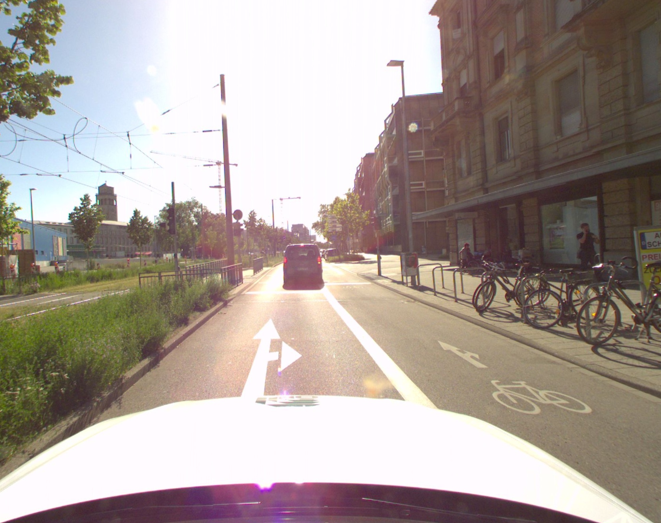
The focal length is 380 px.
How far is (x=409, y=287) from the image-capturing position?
14502 millimetres

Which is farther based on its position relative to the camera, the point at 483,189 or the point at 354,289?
the point at 483,189

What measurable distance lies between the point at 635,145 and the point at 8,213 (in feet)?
125

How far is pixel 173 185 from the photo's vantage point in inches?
595

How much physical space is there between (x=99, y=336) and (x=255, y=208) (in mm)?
32829

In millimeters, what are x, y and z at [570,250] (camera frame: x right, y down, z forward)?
(8905, -440, 15818)

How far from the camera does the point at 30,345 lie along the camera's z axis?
390 centimetres

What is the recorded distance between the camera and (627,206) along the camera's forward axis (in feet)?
43.5

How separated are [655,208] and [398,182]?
4192cm

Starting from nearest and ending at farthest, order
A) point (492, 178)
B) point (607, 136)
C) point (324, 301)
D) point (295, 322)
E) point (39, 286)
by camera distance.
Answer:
point (295, 322) → point (324, 301) → point (607, 136) → point (39, 286) → point (492, 178)

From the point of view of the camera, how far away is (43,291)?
17.6 meters

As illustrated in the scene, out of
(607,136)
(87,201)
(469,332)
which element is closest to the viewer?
(469,332)

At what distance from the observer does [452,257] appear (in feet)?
83.0

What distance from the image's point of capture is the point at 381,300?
11547 millimetres

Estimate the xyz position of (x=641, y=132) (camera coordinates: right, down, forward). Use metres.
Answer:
(9.10, -3.81, 12.62)

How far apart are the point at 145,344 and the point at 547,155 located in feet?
57.0

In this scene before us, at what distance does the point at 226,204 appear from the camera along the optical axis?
17348 millimetres

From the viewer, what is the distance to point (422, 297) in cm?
1181

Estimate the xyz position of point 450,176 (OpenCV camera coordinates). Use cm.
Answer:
(724, -522, 2491)

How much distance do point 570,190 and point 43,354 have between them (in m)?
16.9

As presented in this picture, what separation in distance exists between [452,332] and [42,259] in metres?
82.7

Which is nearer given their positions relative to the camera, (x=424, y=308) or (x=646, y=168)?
(x=424, y=308)
